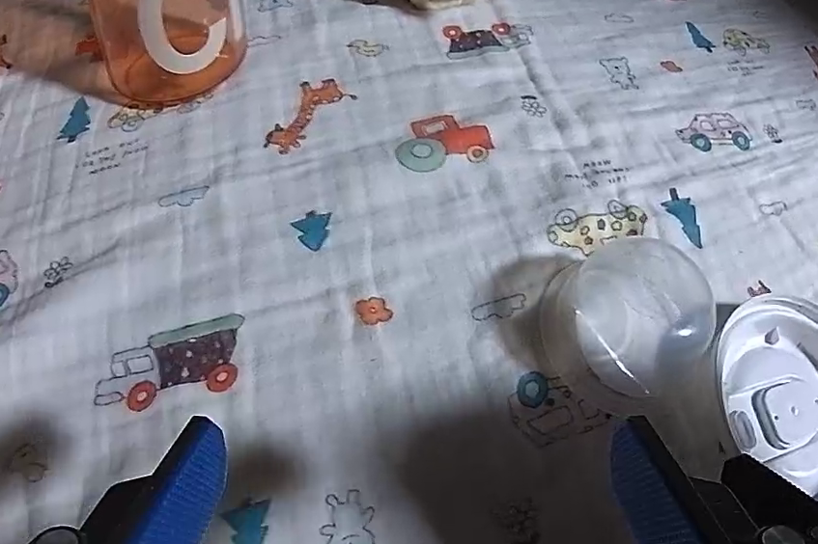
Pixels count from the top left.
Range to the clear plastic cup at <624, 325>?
The clear plastic cup at <624, 325> is at a depth of 20.8 centimetres.
